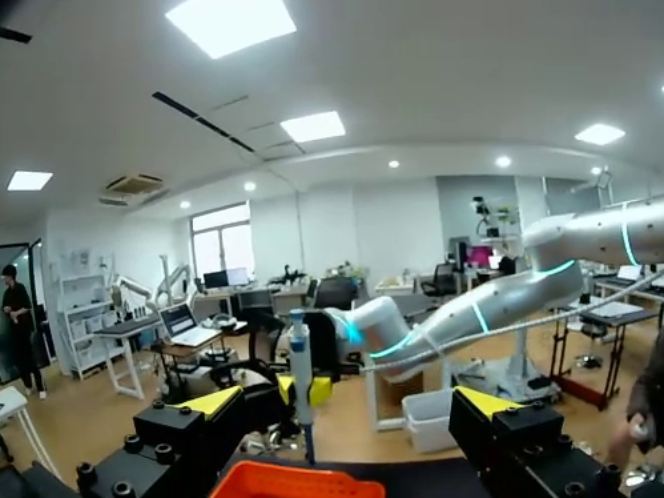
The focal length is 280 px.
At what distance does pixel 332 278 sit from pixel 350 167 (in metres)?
1.886

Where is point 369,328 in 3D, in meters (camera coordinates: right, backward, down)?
(0.073, -0.533, 0.154)

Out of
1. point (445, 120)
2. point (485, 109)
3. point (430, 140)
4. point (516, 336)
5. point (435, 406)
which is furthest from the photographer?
point (430, 140)

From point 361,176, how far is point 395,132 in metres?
1.629

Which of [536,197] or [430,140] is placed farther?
[536,197]

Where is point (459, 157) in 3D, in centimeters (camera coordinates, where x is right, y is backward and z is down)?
(192.9, -390.2, -146.6)

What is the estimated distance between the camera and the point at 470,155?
147.21 inches

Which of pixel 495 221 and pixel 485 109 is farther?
pixel 485 109

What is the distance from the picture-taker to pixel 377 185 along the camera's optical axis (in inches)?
203.02

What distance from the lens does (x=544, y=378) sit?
1599mm

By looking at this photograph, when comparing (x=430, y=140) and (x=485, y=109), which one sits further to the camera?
(x=430, y=140)

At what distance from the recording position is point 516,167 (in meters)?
4.146

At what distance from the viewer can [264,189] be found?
4.866 m

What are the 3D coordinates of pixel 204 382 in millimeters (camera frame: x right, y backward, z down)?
(-1179, -2160, 1164)

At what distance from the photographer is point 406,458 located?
1321 millimetres

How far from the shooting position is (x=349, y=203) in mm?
5182

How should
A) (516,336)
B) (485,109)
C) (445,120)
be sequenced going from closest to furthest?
(516,336) → (485,109) → (445,120)

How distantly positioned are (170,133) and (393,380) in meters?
2.884

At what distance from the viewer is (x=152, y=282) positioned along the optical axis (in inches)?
187.94

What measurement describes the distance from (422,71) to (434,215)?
3.428 meters

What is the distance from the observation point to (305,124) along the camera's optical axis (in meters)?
2.729

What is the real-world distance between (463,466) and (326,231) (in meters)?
4.893

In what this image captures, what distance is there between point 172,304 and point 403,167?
151.57 inches
